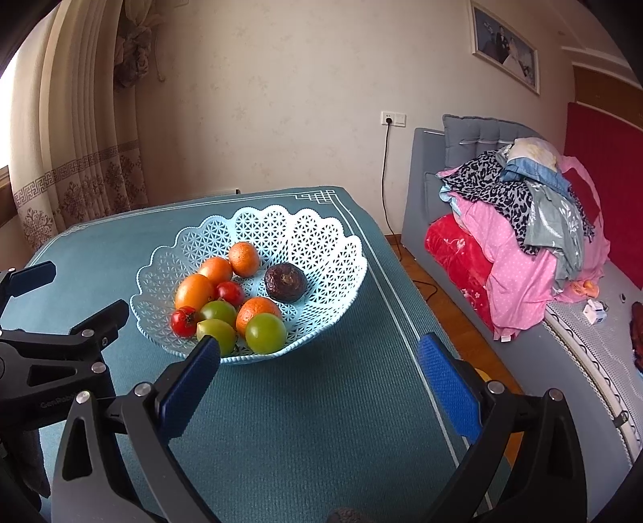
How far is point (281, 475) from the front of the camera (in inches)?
4.48

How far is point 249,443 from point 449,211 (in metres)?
1.539

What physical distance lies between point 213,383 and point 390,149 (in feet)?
5.356

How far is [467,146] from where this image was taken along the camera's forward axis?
1238 millimetres

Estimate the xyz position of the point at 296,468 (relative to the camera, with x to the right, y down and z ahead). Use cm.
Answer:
(-1.4, 13.0, 11.9)

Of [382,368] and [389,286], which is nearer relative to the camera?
[382,368]

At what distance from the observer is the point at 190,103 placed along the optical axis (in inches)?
40.36

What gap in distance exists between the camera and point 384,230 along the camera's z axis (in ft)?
5.827

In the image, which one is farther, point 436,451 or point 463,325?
point 463,325

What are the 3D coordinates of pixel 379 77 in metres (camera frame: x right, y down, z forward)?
(0.368, -1.148, 1.152)

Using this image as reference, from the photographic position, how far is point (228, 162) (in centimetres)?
128.5

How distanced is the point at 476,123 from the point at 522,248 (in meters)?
0.979

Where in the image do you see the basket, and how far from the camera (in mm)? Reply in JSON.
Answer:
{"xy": [322, 241], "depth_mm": 274}

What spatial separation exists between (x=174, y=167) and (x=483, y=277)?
178.8 cm

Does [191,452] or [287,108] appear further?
[287,108]

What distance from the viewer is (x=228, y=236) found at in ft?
0.963

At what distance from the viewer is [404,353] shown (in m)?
0.200

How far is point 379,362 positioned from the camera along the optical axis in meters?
0.194
